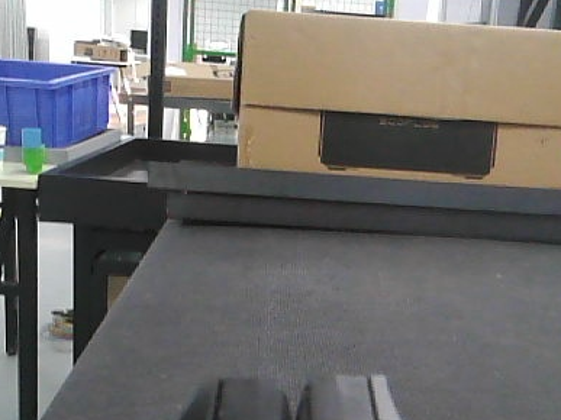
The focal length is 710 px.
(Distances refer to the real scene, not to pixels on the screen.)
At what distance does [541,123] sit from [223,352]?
63.8 cm

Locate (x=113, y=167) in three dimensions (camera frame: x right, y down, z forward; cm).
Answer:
(-41.0, -10.5, 176.9)

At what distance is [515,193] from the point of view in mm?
994

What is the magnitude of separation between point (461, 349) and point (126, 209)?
918 mm

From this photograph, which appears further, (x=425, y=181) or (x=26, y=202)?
(x=26, y=202)

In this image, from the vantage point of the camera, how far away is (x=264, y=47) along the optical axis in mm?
983

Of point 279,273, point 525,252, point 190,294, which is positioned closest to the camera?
point 190,294

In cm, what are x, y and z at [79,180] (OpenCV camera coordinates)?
(-39.0, -5.7, 139.4)

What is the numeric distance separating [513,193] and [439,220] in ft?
0.348

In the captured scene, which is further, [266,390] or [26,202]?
[26,202]

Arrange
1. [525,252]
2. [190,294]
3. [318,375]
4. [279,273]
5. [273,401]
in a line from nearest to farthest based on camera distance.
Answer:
[273,401]
[318,375]
[190,294]
[279,273]
[525,252]

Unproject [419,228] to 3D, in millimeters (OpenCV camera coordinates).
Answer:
(196, 26, 1011)

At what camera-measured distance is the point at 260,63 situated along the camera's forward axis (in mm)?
985

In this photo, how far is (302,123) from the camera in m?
0.998

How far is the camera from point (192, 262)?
2.702 feet

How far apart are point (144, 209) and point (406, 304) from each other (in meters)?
0.791

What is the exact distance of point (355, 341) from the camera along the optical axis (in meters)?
0.615

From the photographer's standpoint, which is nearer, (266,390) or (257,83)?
(266,390)

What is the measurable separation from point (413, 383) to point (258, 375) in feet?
0.382

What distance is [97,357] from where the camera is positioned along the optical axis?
0.570 m

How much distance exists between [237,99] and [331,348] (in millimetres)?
515

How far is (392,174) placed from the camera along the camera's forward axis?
101.1cm

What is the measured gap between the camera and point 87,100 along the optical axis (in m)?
1.766
